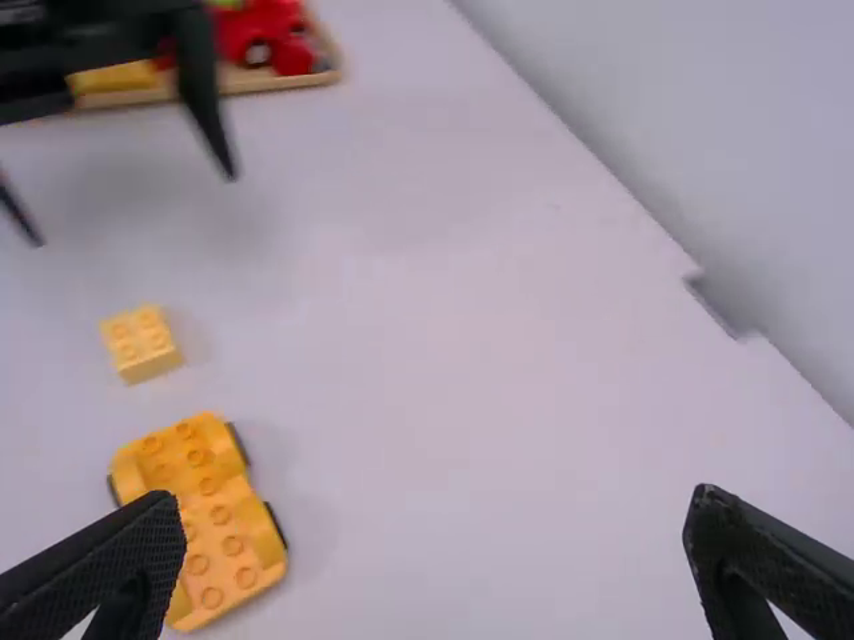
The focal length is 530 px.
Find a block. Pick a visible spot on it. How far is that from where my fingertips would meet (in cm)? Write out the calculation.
Where the fingertips would meet: at (432, 517), depth ≈ 9.5 cm
Block: at (138, 336), depth ≈ 29.1 cm
Forward = object depth - fingertip depth = 29.1 - 9.5 = 19.6 cm
Right of the fingertips ≈ -16.3 cm
Down from the fingertips ≈ -2.9 cm
Straight-line distance = sqrt(forward^2 + right^2 + down^2) = sqrt(19.6^2 + (-16.3)^2 + (-2.9)^2) = 25.7 cm
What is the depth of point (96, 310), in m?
0.32
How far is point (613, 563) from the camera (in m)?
0.29
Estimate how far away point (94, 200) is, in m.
0.37
